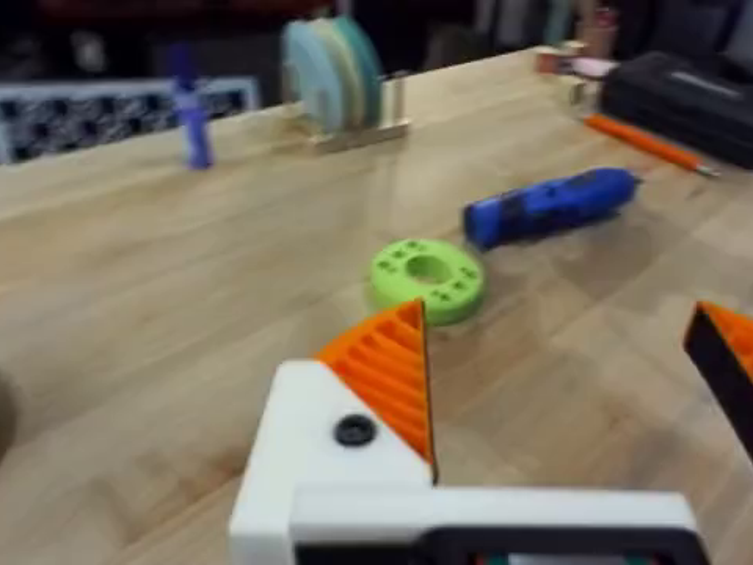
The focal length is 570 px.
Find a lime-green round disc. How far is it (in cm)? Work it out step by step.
Location: (424, 269)
Edges: (372, 261), (480, 297)
Apparent size = √((480 - 372)² + (297 - 261)²) = 114 px
Physical size ≈ 8.9 cm
Depth = focal length × physical size / apparent size = 570 × 8.9 / 114 = 44.5 cm
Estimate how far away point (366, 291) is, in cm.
45.3
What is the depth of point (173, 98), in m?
1.47
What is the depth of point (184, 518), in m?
0.30
